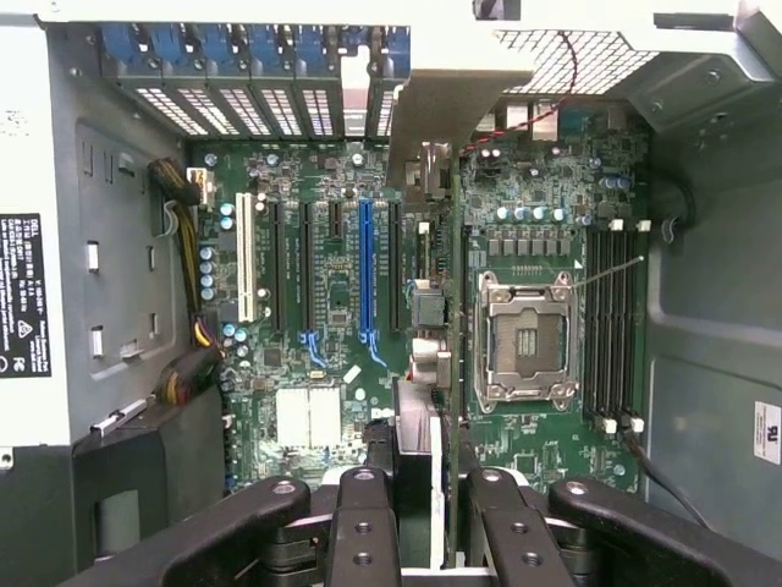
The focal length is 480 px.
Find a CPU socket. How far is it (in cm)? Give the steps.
Pixel: (526, 323)
Edge pixels: (526, 285), (526, 400)
Size in pixels = 400 − 285 = 115 px
Actual size ≈ 8.4 cm
Distance = focal length × actual size ÷ size in pixels = 480 × 8.4 ÷ 115 = 35.1 cm
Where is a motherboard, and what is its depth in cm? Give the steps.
Pixel: (332, 284)
Edge pixels: (203, 302), (643, 297)
Size in pixels = √((643 − 203)² + (302 − 297)²) = 440 px
Actual size ≈ 31.8 cm
Distance = focal length × actual size ÷ size in pixels = 480 × 31.8 ÷ 440 = 34.7 cm
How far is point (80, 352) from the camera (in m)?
0.202
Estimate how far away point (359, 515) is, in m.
0.088
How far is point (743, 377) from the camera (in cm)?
26.9
